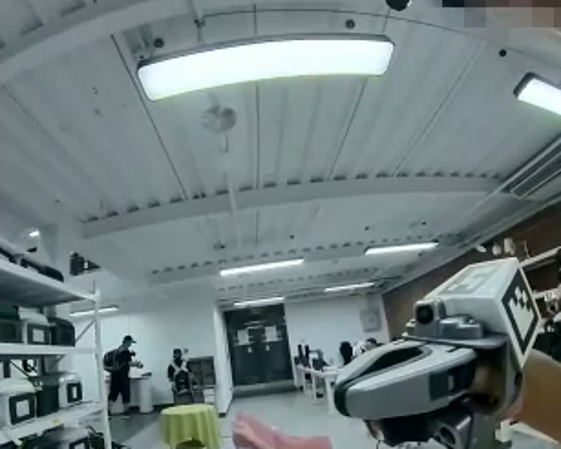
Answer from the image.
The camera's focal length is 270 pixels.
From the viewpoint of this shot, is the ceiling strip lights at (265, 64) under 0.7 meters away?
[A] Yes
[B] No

B

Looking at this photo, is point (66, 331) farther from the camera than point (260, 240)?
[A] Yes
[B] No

B

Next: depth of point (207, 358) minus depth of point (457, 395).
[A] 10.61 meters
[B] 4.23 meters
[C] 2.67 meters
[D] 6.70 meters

B

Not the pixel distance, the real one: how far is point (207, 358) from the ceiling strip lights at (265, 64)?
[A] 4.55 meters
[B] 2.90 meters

A

